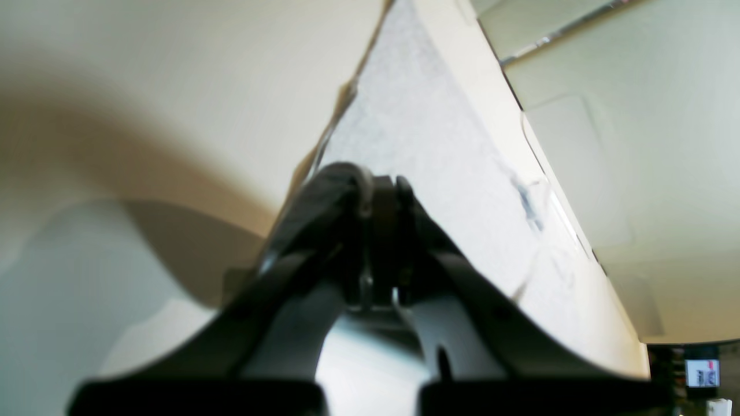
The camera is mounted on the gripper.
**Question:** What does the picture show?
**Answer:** It shows a black gripper over a pale cloth-like sheet on a light surface.

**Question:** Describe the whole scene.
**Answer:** A black gripper reaches in from the bottom of a tilted view, over a pale cloth-like sheet on a light surface. A dark shadow falls on the left. Pale panels are at the upper right, with a dark, cluttered area at the lower right.

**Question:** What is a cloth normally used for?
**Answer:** A cloth is normally used for wiping, drying or covering things.

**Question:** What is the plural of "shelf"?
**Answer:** The plural of "shelf" is "shelves".

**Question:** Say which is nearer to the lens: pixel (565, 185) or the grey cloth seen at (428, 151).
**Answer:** grey cloth seen at (428, 151)

